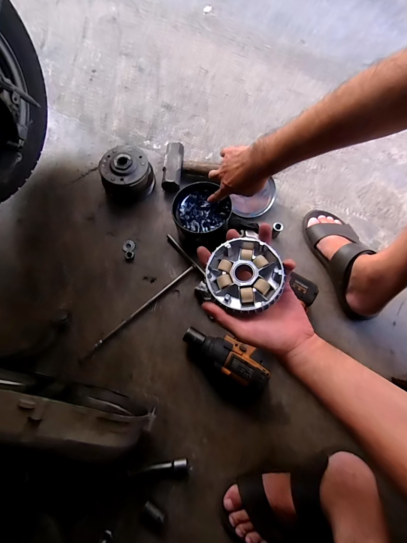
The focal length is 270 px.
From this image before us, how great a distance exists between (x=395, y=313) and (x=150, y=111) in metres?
0.853

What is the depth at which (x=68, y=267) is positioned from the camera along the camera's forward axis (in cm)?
58.9

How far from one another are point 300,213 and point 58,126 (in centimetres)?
70.4

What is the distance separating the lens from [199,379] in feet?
1.787

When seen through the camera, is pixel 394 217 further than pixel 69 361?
Yes

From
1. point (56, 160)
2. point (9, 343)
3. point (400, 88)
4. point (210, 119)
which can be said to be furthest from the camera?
point (210, 119)

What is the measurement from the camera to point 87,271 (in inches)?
23.13

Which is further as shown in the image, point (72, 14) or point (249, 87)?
point (72, 14)

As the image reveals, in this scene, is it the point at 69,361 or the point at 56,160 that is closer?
the point at 69,361

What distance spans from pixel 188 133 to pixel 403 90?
626 millimetres

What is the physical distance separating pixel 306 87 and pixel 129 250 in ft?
3.057

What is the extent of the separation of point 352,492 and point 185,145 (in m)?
0.806

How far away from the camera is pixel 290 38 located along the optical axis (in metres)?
1.252

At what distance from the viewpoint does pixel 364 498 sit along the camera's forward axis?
38.5 cm

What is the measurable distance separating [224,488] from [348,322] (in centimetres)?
39.2

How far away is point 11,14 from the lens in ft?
1.538

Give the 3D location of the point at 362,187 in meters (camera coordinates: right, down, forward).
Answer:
(0.452, -0.239, 0.755)

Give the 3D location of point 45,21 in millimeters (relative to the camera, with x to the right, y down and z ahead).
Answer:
(-609, -966, 977)

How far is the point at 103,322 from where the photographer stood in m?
0.557

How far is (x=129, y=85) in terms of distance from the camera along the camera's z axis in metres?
0.837

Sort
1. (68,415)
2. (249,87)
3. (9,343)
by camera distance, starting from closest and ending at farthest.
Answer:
(68,415) → (9,343) → (249,87)

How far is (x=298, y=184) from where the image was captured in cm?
73.0

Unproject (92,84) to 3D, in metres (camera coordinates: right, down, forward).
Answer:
(-0.356, -0.600, 0.826)
